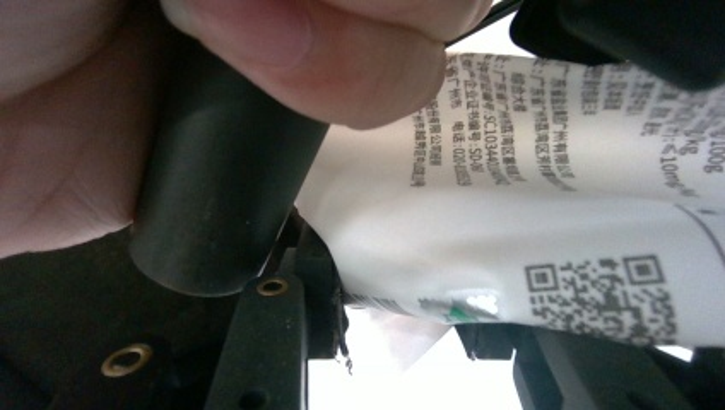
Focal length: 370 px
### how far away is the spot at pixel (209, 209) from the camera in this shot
3.1 inches

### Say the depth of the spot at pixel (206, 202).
3.1 inches

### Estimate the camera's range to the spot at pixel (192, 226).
3.1 inches

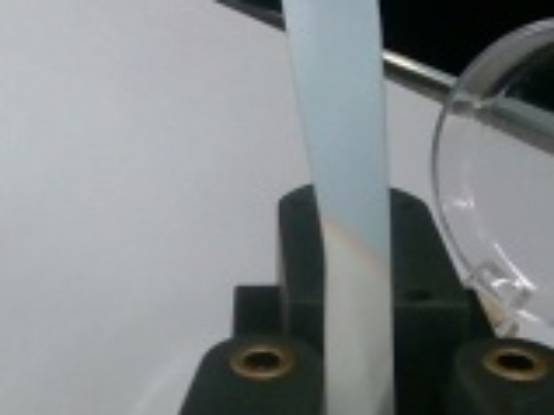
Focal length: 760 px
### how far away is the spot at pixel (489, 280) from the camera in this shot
8.3 inches

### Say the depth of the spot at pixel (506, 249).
8.2 inches

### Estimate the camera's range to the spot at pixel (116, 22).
17.9 inches

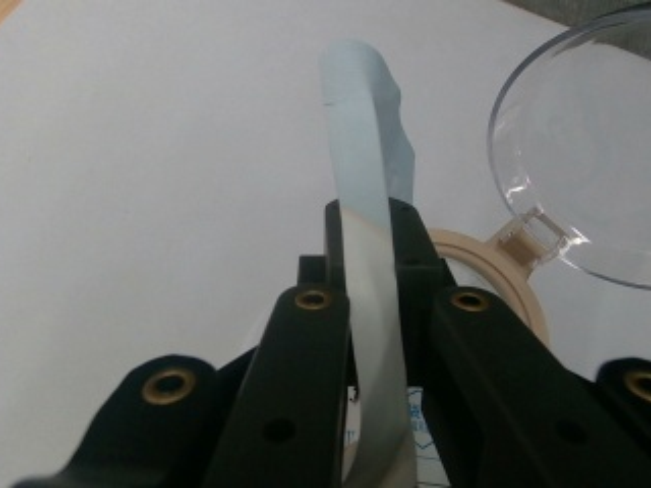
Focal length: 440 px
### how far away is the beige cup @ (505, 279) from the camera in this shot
6.3 inches

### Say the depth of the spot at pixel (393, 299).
3.4 inches

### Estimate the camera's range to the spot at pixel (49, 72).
11.5 inches

